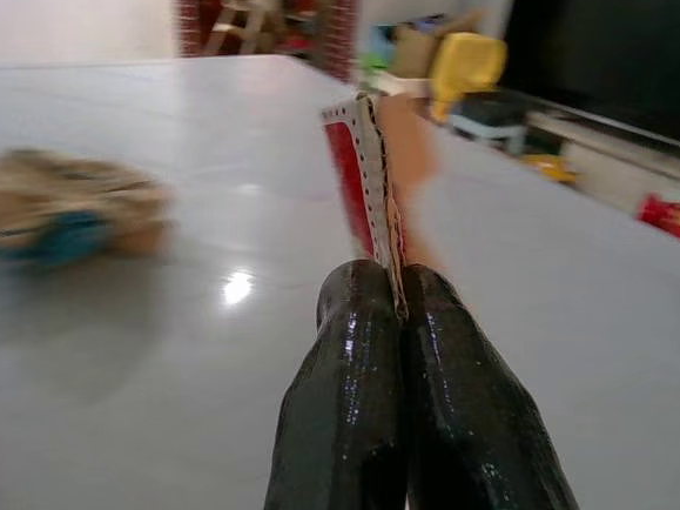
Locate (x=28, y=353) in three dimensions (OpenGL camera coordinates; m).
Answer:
(-0.140, -0.044, -0.218)

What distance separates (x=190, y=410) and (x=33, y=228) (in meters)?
0.127

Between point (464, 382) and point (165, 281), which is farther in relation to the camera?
point (165, 281)

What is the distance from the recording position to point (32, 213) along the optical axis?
0.819ft

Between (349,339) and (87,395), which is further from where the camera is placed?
(87,395)

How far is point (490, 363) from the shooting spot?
0.066 metres

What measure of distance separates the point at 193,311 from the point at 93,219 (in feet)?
0.219

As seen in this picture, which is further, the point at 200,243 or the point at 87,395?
the point at 200,243

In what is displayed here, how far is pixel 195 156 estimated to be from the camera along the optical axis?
0.427 m

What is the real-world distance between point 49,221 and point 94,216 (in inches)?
0.96

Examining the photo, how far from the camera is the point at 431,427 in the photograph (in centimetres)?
6.1

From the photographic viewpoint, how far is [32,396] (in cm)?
19.8

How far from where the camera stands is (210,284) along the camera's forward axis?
0.275 metres

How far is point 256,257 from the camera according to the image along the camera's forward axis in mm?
302

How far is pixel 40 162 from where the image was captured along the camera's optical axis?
315mm

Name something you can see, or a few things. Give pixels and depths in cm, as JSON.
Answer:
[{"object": "box", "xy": [374, 176], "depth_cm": 9.7}]

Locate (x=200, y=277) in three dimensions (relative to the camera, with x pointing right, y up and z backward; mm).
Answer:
(-81, -13, -279)
